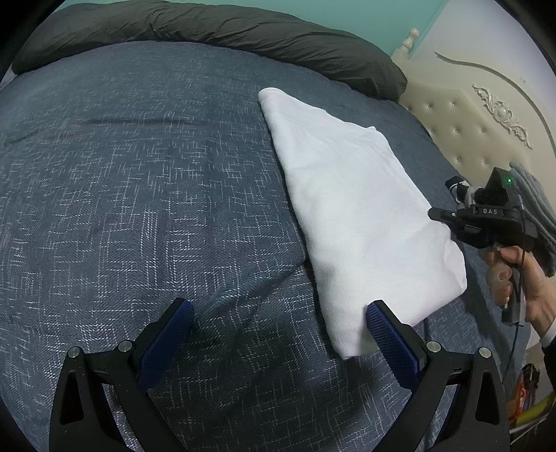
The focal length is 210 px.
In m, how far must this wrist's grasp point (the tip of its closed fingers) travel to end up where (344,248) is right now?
0.06

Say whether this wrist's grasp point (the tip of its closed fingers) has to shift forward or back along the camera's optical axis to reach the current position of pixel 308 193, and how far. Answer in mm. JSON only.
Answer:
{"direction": "forward", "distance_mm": 40}

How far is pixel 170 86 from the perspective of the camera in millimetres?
241

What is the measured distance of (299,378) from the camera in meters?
0.11

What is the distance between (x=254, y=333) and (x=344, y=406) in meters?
0.09

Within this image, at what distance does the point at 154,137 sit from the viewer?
6.56 inches

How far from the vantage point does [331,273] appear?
13.9cm

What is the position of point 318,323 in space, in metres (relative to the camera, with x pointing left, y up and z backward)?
(-0.029, -0.062, -0.141)

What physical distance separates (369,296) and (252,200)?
11.5 centimetres

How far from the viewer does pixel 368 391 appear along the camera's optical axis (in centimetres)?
11.9

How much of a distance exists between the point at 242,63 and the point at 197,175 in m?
0.49

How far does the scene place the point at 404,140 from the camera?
0.54 metres

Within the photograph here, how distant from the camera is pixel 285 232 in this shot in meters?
0.17

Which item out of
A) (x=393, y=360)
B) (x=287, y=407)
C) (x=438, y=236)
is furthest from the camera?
(x=438, y=236)

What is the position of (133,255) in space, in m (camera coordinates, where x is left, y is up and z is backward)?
(0.088, -0.012, -0.110)

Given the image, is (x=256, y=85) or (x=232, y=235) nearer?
(x=232, y=235)

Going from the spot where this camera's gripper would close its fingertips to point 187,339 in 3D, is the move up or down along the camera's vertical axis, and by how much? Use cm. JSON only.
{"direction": "down", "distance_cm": 2.2}

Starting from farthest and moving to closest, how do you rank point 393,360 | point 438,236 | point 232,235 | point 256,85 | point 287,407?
point 256,85 > point 438,236 > point 232,235 > point 287,407 > point 393,360

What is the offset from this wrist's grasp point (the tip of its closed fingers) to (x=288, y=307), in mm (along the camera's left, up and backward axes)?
(-7, -14, -8)

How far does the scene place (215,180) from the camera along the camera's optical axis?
0.544 feet

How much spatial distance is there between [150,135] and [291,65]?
2.258 ft

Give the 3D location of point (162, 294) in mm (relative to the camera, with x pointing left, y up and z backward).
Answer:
(67, -34, -107)

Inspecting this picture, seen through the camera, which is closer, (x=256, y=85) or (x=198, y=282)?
(x=198, y=282)

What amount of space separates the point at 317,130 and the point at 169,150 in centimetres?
18.1

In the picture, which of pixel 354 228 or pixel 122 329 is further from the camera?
pixel 354 228

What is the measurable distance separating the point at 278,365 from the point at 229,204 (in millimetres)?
118

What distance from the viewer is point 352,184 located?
195 millimetres
